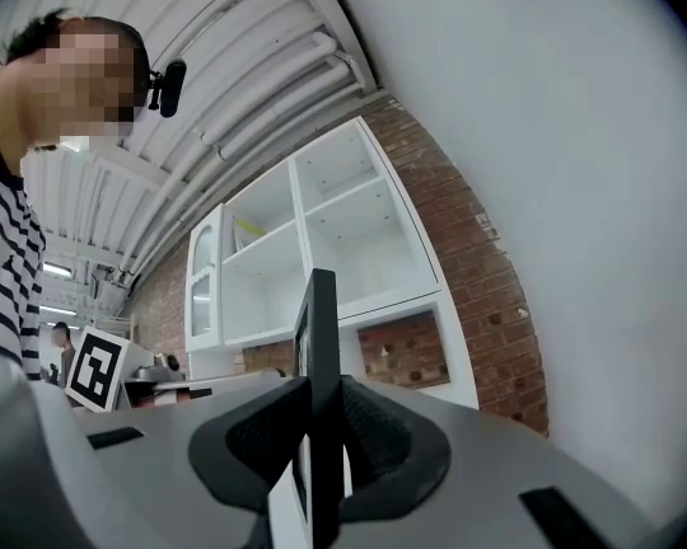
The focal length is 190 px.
Depth reading at the spot at pixel (x=172, y=384)?

10.2 centimeters.

Estimate depth: the spot at pixel (x=230, y=407).

5.9 centimeters.

please estimate depth for the spot at pixel (x=271, y=135)

105.9 centimeters.

Is the spot at pixel (x=403, y=250) out past 37 centimeters from the camera? Return a boolean.

True

What distance is the spot at pixel (x=316, y=107) from the camera at?

96.7 centimeters.

What's the camera's distance to the spot at pixel (x=453, y=258)?

64.9 centimeters.

